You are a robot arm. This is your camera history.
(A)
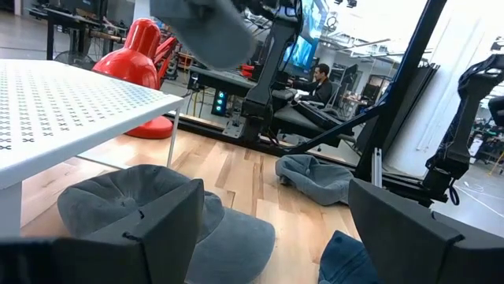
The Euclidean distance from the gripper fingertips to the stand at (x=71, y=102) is 0.265 m.
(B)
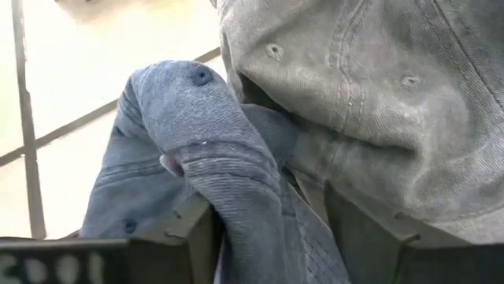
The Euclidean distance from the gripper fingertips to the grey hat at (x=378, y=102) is 0.057 m.
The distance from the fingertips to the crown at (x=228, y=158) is 0.033 m.
